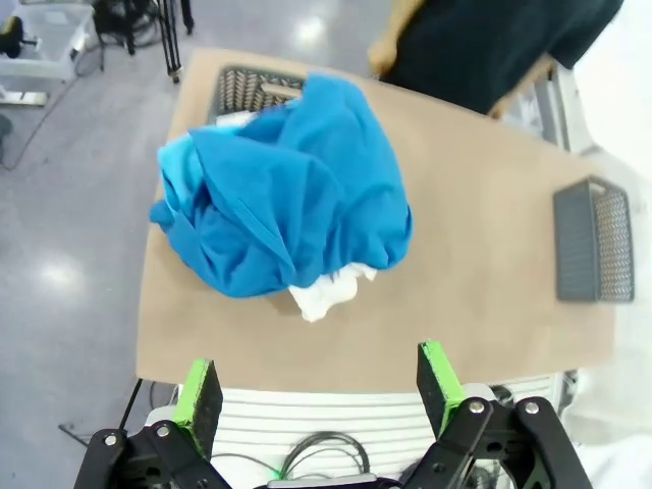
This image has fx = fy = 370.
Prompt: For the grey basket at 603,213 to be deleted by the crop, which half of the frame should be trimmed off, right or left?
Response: Right

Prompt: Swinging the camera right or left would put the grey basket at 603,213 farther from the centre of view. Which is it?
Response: Left

